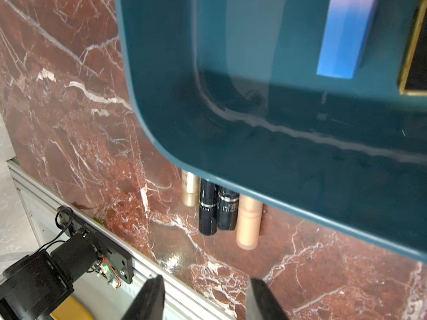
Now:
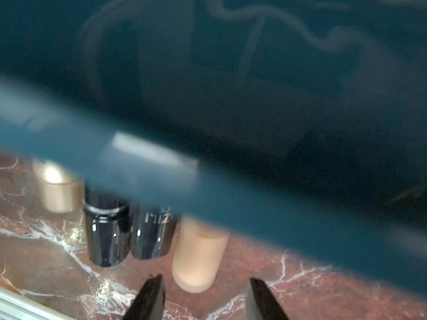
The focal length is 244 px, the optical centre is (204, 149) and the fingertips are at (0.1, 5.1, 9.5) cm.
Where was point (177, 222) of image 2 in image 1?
[237, 213]
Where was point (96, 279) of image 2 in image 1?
[200, 252]
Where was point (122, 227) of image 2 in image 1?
[214, 215]
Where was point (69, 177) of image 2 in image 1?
[194, 190]
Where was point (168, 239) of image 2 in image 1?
[234, 223]
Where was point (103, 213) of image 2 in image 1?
[207, 206]
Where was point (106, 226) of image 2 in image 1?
[207, 213]
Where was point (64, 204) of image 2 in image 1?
[190, 202]
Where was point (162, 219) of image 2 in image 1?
[232, 209]
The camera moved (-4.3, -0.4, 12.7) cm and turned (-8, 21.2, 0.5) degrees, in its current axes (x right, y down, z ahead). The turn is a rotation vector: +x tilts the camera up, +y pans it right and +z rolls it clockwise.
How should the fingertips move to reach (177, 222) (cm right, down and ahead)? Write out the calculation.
Same point in image 1: (237, 213)
Lens distortion: small
Corrected for the turn = (237, 213) rotated by (8, -21.2, -0.5) degrees = (146, 178)
Parallax in y = 178 - 222 = -44 px
Pixels from centre = 178 - 149 = 29 px
Depth = (focal length · move down - pixels from centre · move ahead) / parallax = (244 · (-0.4) - 29 · 12.7) / (-44) = (-97.6 - 368.3) / (-44) = -465.9 / (-44) = 10.6 cm
Right of the camera ≈ -1.2 cm
Down from the camera ≈ 3.0 cm
From the fingertips = (right, down, depth) - fingertips = (-1.2, 3.0, 10.6) - (0.1, 5.1, 9.5) = (-1.3, -2.1, 1.1) cm
If I closed now, would that point be between the fingertips? no
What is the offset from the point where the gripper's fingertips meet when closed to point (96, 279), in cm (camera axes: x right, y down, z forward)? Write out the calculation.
Same point in image 1: (200, 252)
Lens distortion: small
Corrected for the turn = (200, 252) rotated by (8, -21.2, -0.5) degrees = (108, 220)
Parallax in y = 220 - 279 = -59 px
Pixels from centre = 220 - 149 = 71 px
Depth = (focal length · move down - pixels from centre · move ahead) / parallax = (244 · (-0.4) - 71 · 12.7) / (-59) = (-97.6 - 901.7) / (-59) = -999.3 / (-59) = 16.9 cm
Right of the camera ≈ -7.5 cm
Down from the camera ≈ 8.4 cm
From the fingertips = (right, down, depth) - fingertips = (-7.5, 8.4, 16.9) - (0.1, 5.1, 9.5) = (-7.6, 3.3, 7.4) cm
If I closed now, would that point be between the fingertips? no
